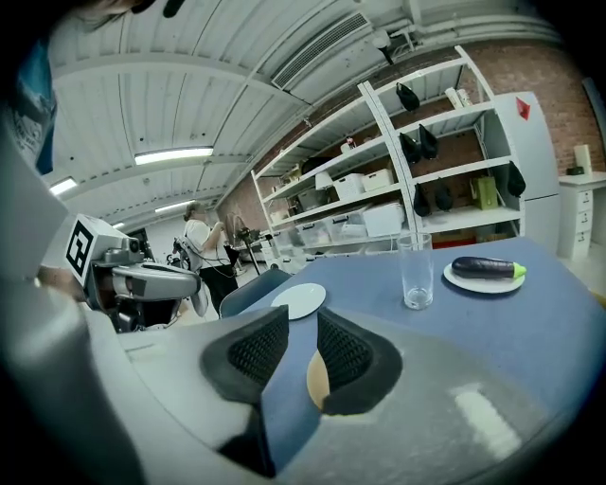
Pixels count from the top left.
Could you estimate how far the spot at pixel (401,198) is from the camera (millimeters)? Depth: 1447 mm.
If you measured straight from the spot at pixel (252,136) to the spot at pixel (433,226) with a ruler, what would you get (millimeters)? Around 3197 mm.
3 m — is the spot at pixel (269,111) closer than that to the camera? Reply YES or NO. YES.
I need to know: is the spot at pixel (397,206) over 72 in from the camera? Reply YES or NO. NO.
